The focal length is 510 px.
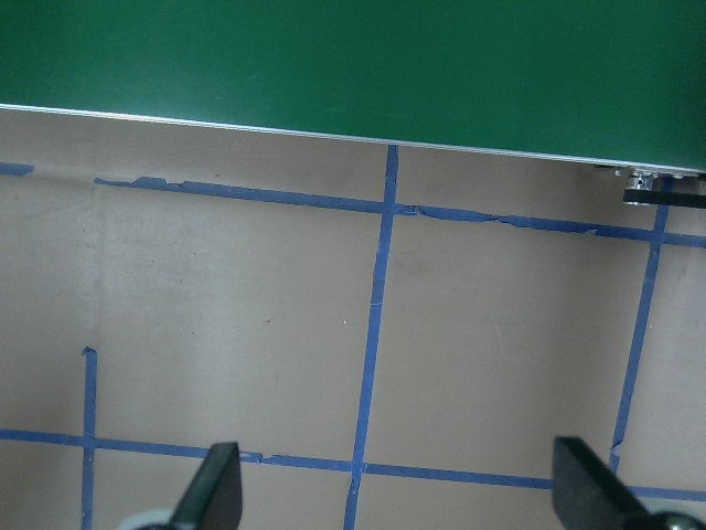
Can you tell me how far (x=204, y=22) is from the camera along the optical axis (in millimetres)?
351

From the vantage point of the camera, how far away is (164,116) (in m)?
0.357

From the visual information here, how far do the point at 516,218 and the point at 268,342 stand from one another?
24.4 cm

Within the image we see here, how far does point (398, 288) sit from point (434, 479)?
185 millimetres

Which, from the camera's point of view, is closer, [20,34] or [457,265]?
[20,34]

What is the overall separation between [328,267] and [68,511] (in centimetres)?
33.8

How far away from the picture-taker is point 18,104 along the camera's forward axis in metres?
0.354

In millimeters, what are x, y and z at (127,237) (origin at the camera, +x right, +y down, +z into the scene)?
(-197, -23, 443)

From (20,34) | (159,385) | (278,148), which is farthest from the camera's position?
(159,385)

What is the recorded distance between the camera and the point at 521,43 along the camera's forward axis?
1.168 feet

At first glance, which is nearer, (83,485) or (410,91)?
(410,91)

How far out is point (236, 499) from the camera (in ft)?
0.461

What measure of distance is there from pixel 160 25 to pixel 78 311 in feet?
0.832

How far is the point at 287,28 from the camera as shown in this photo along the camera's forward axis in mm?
352

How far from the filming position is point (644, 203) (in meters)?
0.406

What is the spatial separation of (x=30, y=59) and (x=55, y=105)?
0.035 meters

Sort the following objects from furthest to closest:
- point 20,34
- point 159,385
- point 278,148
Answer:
point 159,385
point 278,148
point 20,34

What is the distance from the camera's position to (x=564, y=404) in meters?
0.470

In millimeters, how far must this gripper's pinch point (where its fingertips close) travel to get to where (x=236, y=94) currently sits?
280

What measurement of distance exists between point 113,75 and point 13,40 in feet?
0.235

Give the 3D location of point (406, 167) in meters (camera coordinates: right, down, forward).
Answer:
(0.044, -0.083, 0.437)

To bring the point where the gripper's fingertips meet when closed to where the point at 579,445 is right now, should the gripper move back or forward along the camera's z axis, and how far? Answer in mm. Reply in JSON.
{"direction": "back", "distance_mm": 23}

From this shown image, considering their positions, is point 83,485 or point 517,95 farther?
point 83,485

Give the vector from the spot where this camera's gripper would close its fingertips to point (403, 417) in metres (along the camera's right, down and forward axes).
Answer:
(0.032, 0.082, 0.310)

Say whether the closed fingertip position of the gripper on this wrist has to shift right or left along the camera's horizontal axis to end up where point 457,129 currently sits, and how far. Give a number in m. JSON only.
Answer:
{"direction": "right", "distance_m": 0.060}

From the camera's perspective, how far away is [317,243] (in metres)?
0.445

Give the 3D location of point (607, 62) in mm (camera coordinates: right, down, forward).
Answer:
(177, -142, 358)
